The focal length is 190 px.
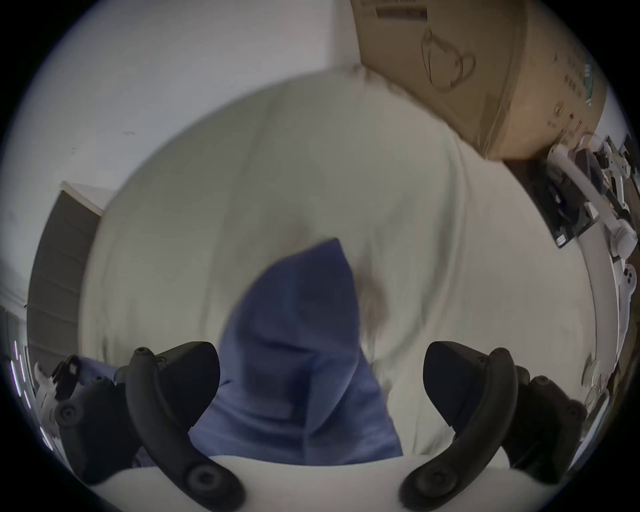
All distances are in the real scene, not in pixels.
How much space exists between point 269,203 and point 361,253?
127mm

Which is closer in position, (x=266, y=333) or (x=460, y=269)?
(x=460, y=269)

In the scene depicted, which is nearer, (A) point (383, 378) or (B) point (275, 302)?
(A) point (383, 378)

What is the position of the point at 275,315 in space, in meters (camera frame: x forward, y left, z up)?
(0.184, 0.045, -0.061)

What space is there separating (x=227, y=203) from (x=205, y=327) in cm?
16.7

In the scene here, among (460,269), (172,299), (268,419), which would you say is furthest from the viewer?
(172,299)

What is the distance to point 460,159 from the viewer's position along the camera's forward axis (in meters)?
0.198

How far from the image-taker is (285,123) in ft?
0.958

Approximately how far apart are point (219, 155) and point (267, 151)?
11.9cm

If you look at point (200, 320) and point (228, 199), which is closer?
point (200, 320)

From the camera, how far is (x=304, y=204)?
0.211 m

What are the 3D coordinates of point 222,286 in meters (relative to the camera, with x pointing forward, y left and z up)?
(0.194, 0.109, -0.034)

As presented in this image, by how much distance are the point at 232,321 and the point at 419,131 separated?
37.1 cm

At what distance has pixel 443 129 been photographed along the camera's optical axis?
22.5 cm

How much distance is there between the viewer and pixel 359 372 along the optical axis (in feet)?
0.456

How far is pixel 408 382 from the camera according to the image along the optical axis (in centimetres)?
12.9

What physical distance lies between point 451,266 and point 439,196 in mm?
84

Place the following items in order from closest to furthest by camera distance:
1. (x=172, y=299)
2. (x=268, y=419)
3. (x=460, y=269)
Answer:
1. (x=268, y=419)
2. (x=460, y=269)
3. (x=172, y=299)

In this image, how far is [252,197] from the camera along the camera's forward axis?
0.763ft

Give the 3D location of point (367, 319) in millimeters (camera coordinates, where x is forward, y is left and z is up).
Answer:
(156, -41, -55)

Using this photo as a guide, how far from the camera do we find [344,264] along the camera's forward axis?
176 millimetres

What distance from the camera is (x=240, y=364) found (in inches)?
6.74

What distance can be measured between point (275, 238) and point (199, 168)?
0.267 meters
